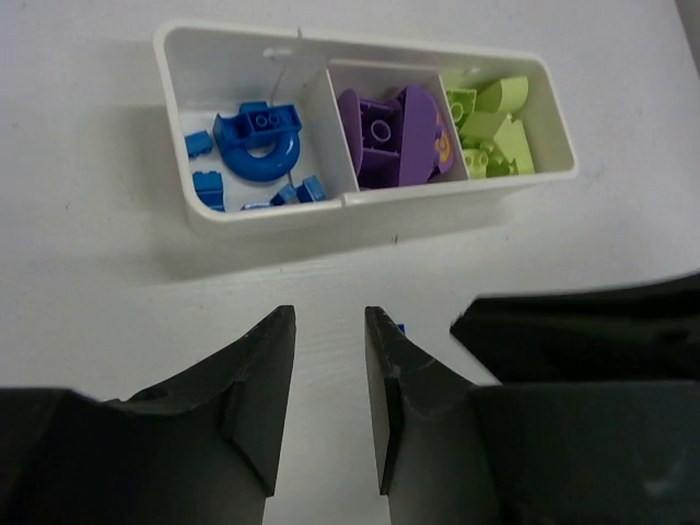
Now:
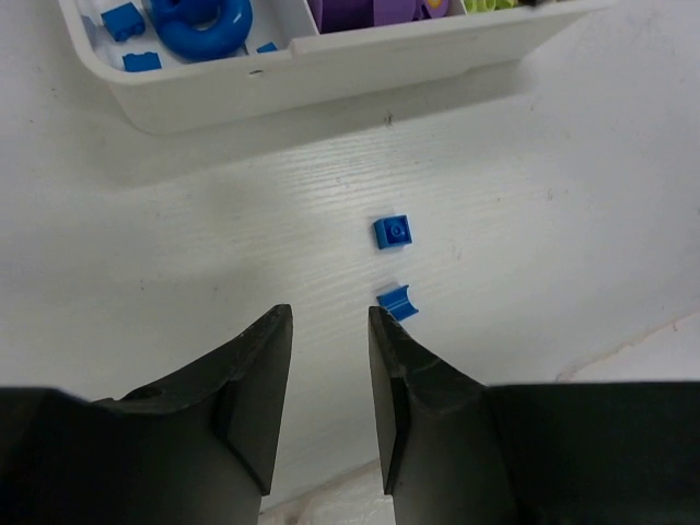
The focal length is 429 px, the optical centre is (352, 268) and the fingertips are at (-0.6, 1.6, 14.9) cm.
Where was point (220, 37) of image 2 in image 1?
[272, 166]
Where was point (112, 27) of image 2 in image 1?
[189, 149]
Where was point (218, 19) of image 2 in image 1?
[272, 150]
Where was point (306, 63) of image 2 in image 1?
[348, 209]
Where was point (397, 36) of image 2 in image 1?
[417, 195]
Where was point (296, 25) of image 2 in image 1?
[337, 170]
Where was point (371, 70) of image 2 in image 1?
[390, 208]
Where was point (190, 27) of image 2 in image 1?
[248, 153]
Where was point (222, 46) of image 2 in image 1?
[273, 173]
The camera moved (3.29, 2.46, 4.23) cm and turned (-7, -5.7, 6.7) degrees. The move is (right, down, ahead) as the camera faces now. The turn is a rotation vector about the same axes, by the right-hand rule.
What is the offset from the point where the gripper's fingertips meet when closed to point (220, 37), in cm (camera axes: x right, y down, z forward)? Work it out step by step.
In image 1: (272, 166)
Lens distortion: small
Corrected for the turn = (272, 166) rotated by (7, 5.7, -6.7) degrees = (299, 119)
Parallax in y = 119 - 37 = 82 px
Pixels from centre = 119 - 268 = -149 px
Depth = (focal length × move down - pixels from centre × move ahead) / parallax = (429 × 2.46 - (-149) × 4.23) / 82 = (1055.34 - (-630.27)) / 82 = 1685.61 / 82 = 20.6 cm
Right of the camera = (x - centre x) × depth / focal length = (220 - 352) × 20.6 / 429 = -6.3 cm
Down from the camera = (y - centre y) × depth / focal length = (37 - 268) × 20.6 / 429 = -11.1 cm
From the fingertips = (right, down, depth) - fingertips = (-6.3, -11.1, 20.6) - (-0.6, 1.6, 14.9) = (-5.7, -12.7, 5.7) cm
Between the fingers? no
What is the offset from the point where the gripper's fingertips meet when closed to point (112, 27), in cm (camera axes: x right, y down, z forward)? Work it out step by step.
In image 1: (189, 149)
Lens distortion: small
Corrected for the turn = (189, 149) rotated by (7, 5.7, -6.7) degrees = (215, 113)
Parallax in x = 215 - 112 = 103 px
Pixels from centre = 215 - 352 = -137 px
Depth = (focal length × move right - pixels from centre × move ahead) / parallax = (429 × 3.29 - (-137) × 4.23) / 103 = (1411.41 - (-579.51)) / 103 = 1990.92 / 103 = 19.3 cm
Right of the camera ≈ -11.0 cm
Down from the camera ≈ -11.0 cm
From the fingertips = (right, down, depth) - fingertips = (-11.0, -11.0, 19.3) - (-0.6, 1.6, 14.9) = (-10.4, -12.6, 4.4) cm
Between the fingers? no
